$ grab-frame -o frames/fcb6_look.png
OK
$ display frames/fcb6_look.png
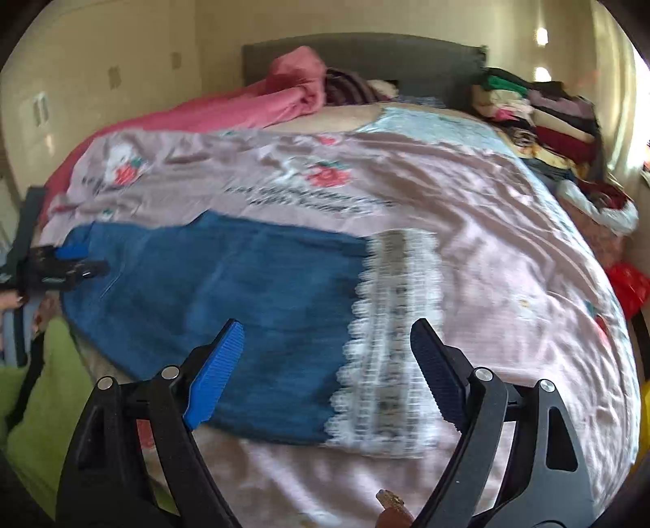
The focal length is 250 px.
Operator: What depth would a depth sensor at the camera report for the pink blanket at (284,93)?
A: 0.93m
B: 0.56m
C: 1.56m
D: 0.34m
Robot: A: 0.93m
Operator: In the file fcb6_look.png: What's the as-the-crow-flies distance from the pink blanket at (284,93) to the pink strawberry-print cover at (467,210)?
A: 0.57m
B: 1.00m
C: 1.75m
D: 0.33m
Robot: B: 1.00m
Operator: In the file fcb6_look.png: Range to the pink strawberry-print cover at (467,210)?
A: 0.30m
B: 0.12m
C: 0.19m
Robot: A: 0.30m
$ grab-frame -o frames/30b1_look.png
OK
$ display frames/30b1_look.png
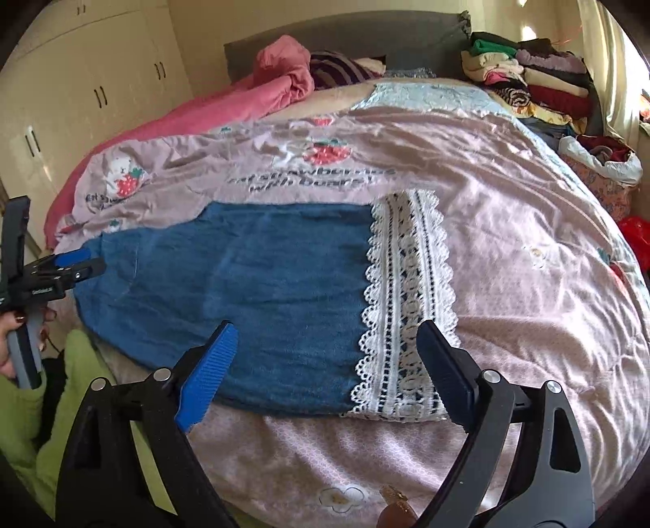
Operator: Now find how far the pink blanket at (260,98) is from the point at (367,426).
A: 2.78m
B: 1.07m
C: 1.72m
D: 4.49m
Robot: B: 1.07m
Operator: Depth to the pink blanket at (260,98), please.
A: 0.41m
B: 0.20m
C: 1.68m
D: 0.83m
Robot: D: 0.83m
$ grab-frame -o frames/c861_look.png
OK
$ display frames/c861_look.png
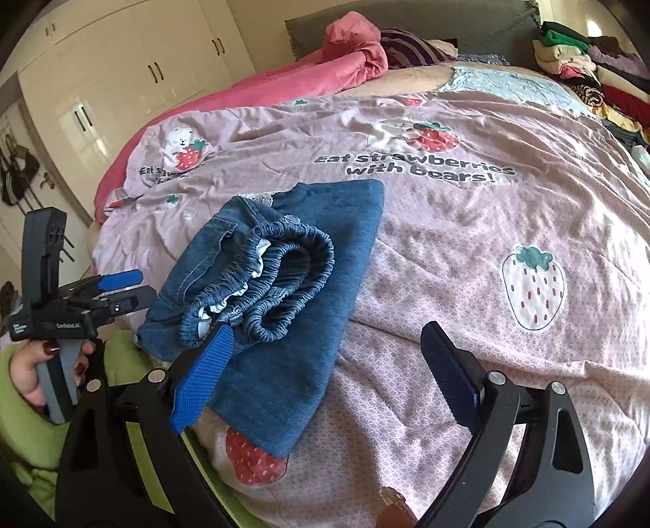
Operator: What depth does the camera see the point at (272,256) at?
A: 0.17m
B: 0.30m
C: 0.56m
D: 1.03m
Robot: A: 0.17m
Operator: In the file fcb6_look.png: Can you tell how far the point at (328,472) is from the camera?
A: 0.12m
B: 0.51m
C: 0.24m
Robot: A: 0.12m
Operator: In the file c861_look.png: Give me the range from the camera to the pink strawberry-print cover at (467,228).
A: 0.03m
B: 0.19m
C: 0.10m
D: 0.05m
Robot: B: 0.19m
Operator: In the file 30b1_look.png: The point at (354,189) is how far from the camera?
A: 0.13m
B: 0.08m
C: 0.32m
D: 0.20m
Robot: C: 0.32m
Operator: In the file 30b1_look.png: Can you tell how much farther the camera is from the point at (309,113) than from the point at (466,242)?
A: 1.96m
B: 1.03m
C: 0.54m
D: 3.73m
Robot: C: 0.54m
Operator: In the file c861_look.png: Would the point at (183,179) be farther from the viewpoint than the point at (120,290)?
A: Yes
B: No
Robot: A: Yes
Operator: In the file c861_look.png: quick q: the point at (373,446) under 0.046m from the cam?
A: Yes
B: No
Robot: B: No
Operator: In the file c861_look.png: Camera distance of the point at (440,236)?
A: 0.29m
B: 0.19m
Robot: B: 0.19m
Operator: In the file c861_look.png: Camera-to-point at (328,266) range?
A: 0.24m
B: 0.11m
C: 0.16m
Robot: C: 0.16m
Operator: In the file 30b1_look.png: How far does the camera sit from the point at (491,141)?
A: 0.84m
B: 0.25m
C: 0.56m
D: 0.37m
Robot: D: 0.37m
